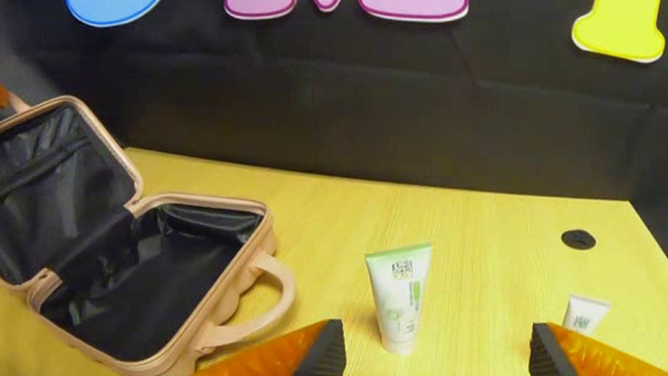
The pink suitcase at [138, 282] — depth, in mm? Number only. 458
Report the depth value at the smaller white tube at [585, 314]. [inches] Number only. 9.7
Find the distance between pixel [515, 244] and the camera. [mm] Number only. 497
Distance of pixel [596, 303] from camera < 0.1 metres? no
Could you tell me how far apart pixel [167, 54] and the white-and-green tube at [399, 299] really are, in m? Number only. 0.586
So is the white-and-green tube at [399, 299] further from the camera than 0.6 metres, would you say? no
